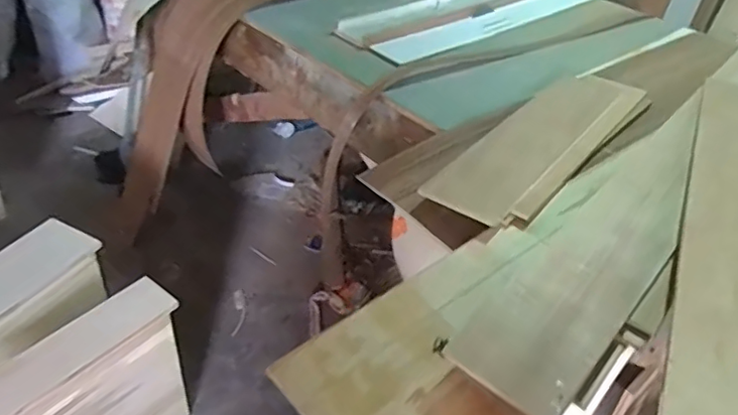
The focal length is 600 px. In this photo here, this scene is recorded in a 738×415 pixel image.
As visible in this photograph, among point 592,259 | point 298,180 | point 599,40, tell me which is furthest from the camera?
point 298,180

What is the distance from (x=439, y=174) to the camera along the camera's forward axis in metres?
1.280

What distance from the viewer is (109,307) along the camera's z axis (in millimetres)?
1479

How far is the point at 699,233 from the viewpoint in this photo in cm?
102.0

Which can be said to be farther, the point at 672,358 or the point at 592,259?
the point at 592,259

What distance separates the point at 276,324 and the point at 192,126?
2.877ft

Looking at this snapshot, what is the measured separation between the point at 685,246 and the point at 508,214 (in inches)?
12.17

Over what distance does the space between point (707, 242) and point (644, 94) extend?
753mm

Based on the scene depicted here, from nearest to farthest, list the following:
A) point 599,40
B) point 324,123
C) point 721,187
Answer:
point 721,187
point 324,123
point 599,40

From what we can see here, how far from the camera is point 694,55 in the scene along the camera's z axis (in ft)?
6.124

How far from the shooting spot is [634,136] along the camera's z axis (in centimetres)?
150.1

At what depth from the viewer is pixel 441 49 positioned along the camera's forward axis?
187.8 cm

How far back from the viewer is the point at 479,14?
84.68 inches

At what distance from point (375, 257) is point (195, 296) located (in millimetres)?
668

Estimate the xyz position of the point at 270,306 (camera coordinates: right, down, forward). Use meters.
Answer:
(-0.345, 0.349, 2.128)

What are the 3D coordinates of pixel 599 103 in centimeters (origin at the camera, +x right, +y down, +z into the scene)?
(59.5, -27.0, 151.8)

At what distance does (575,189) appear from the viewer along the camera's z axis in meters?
1.240

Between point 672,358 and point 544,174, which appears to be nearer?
point 672,358

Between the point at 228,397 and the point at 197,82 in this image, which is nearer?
the point at 228,397

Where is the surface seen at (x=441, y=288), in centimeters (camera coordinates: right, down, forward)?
(12.3, 13.7, 101.6)

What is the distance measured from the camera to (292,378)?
2.835 ft

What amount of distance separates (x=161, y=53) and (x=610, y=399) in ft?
6.897

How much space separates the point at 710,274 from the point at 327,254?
5.700 ft
